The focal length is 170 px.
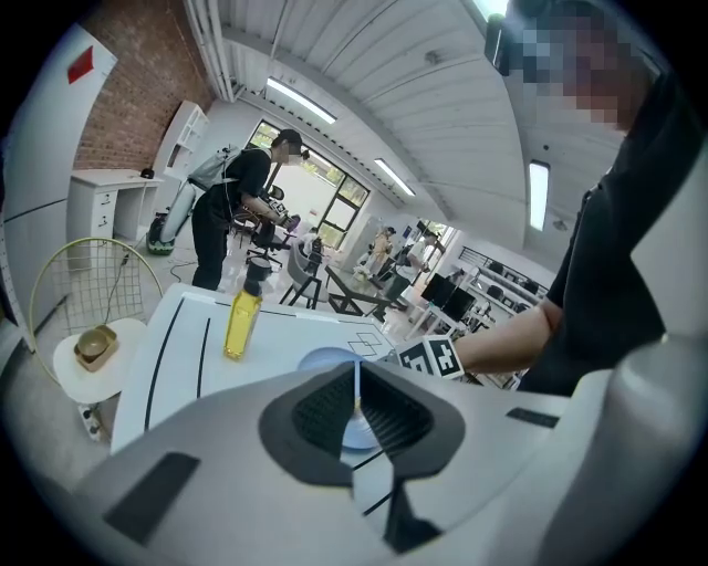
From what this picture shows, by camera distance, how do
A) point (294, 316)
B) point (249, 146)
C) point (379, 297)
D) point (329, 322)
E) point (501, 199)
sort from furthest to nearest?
1. point (249, 146)
2. point (501, 199)
3. point (379, 297)
4. point (329, 322)
5. point (294, 316)

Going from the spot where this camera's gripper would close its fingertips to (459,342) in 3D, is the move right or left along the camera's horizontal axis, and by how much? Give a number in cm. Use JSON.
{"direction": "right", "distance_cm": 18.6}

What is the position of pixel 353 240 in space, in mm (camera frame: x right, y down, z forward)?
(-37, -1119, 4550)

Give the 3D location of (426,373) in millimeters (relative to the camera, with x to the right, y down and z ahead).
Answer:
(93, 121, 192)

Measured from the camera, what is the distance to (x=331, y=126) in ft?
8.748

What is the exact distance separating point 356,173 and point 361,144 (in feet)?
3.509

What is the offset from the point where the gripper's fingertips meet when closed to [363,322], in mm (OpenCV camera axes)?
(30, 132, 620)

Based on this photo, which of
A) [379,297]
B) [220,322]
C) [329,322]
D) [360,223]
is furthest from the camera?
[360,223]

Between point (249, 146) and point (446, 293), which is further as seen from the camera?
point (249, 146)

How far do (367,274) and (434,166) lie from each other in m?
2.321

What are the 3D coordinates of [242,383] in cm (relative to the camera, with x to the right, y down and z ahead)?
(-20.1, 18.5, 24.0)

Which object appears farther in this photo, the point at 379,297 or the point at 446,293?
the point at 446,293

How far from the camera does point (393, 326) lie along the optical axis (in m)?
2.981

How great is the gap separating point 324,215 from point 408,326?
138.45 inches

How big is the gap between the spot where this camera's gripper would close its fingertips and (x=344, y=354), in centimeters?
35.2

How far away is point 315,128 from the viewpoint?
2937 millimetres

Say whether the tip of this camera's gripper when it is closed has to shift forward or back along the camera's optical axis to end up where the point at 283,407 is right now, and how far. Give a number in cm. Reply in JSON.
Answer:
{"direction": "back", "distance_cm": 4.7}

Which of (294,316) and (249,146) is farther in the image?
(249,146)

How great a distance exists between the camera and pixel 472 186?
227.1cm

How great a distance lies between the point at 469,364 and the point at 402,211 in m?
5.288

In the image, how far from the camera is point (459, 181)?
2394 mm

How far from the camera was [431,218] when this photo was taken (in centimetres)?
420.3

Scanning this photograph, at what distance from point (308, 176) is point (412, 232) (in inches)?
139.82

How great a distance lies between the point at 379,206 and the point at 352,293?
3.957 meters

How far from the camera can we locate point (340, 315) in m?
0.669

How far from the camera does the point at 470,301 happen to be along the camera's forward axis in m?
2.209

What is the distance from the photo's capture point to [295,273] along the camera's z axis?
136.6 cm
